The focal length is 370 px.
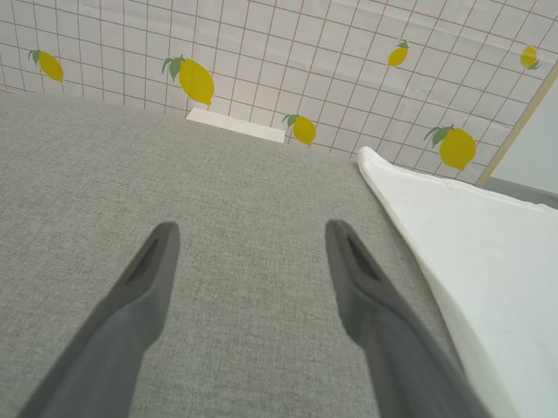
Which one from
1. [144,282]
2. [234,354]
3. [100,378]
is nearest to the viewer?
[100,378]

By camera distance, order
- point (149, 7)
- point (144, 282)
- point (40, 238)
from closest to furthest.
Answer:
point (144, 282)
point (40, 238)
point (149, 7)

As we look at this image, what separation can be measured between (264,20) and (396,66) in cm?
27.5

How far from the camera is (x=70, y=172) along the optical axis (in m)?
0.229

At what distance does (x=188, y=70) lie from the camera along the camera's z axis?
0.776 m

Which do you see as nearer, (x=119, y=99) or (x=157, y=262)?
(x=157, y=262)

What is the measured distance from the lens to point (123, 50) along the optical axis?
757 mm

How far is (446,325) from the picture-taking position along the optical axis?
20.0 cm

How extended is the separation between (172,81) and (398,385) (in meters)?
0.832

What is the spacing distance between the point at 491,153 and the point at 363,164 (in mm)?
660

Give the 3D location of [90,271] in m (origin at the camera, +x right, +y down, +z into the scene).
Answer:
(-0.092, 0.030, 0.171)

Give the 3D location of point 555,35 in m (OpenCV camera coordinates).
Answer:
(0.503, -0.317, 0.703)

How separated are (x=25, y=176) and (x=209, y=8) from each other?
2.003ft

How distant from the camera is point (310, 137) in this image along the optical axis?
33.57 inches

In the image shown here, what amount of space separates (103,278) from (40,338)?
38 mm

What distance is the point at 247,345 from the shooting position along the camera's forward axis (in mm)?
161

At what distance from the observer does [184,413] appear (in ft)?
0.438

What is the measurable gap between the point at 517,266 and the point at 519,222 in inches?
2.83

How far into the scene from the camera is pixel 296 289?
0.632 feet

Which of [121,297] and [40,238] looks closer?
[121,297]

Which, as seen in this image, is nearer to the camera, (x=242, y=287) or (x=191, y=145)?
(x=242, y=287)

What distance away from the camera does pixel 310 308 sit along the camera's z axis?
186 millimetres

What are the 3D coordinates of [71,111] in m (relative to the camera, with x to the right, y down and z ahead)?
(-0.181, -0.086, 0.302)
